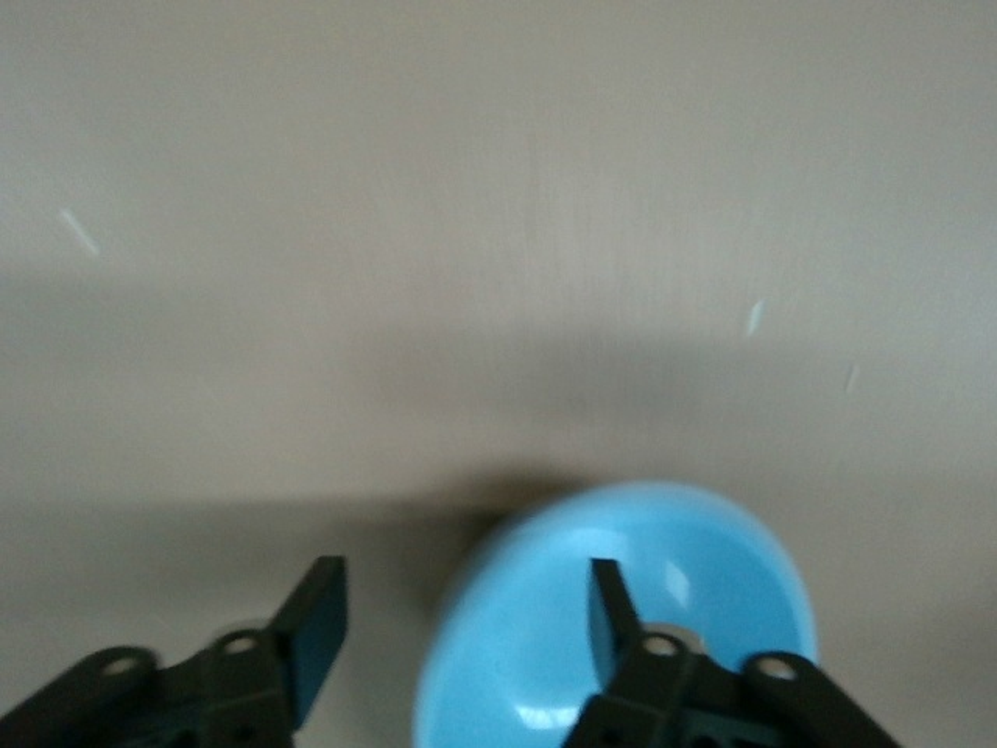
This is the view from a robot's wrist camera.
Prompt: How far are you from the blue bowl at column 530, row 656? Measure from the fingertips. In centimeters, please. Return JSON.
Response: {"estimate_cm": 7}

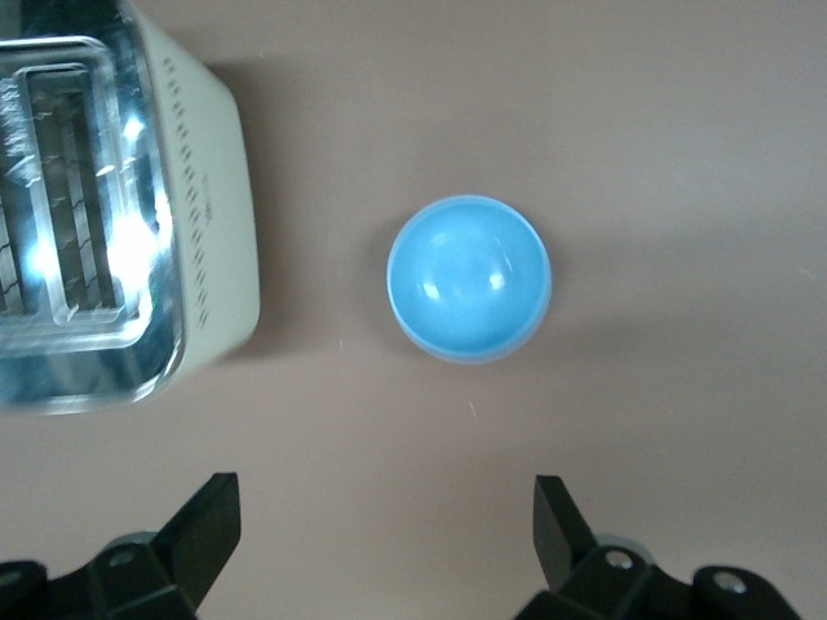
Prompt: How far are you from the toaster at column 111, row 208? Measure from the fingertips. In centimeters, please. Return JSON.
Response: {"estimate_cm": 25}

